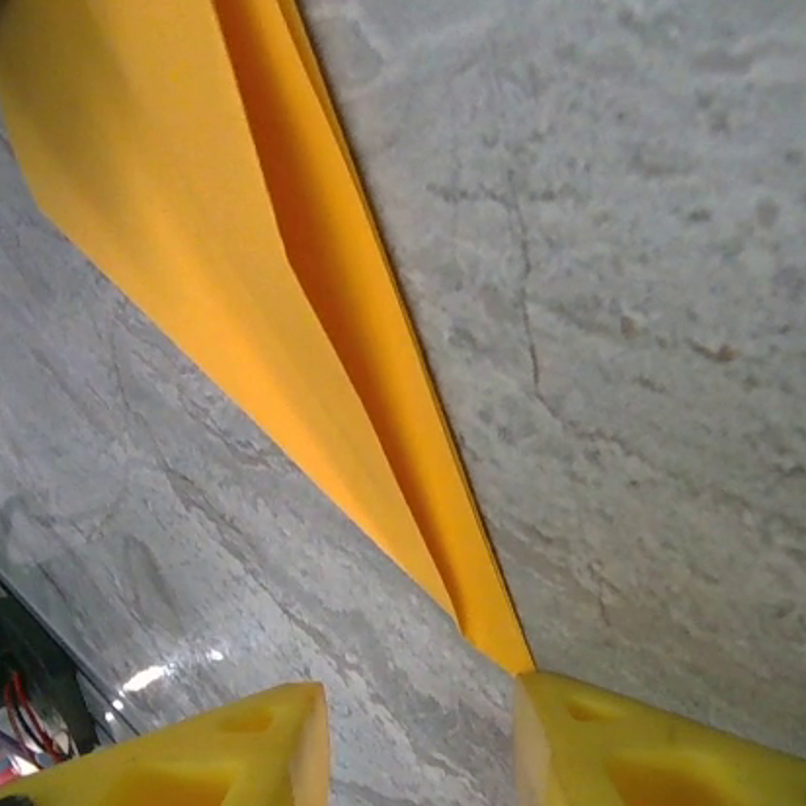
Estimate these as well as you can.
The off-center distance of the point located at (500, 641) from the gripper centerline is 0.9 cm right.
